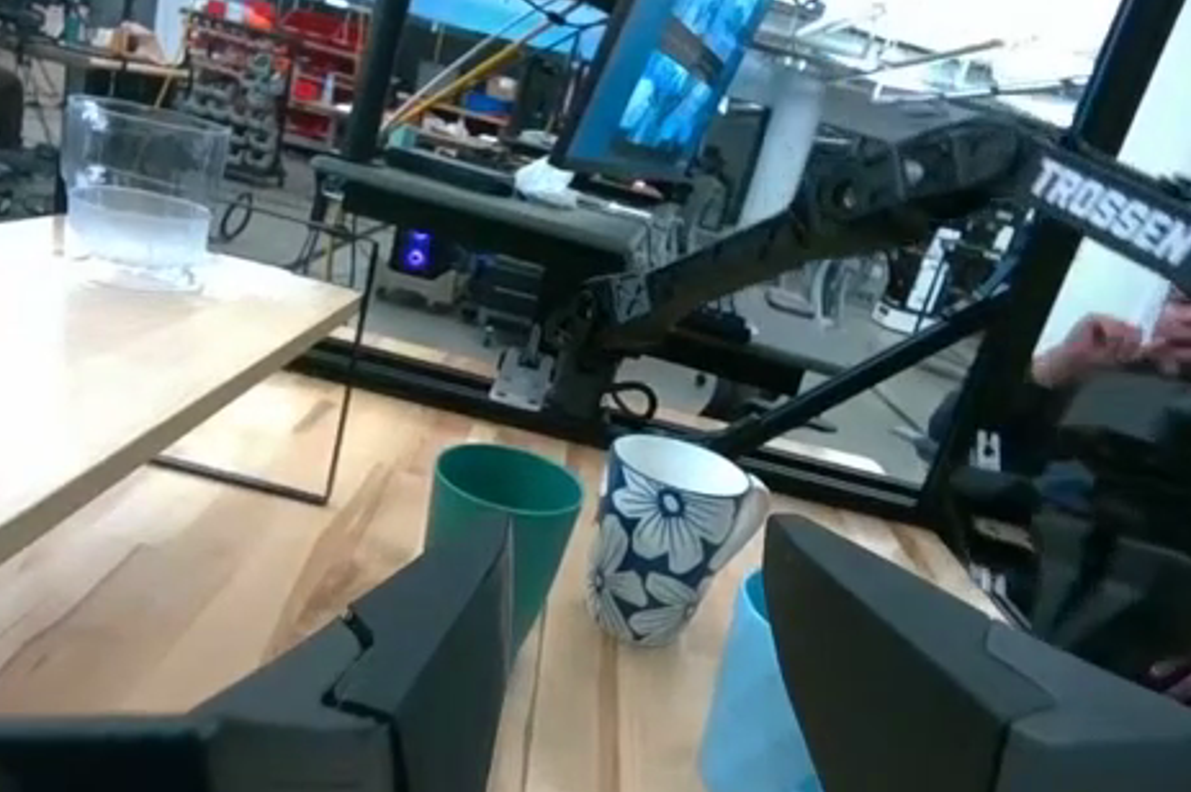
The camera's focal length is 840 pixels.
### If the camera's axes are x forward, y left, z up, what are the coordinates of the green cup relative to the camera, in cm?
(46.1, 3.0, -4.0)

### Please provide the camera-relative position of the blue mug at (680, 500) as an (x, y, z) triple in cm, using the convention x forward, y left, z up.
(46.8, -6.4, -5.5)

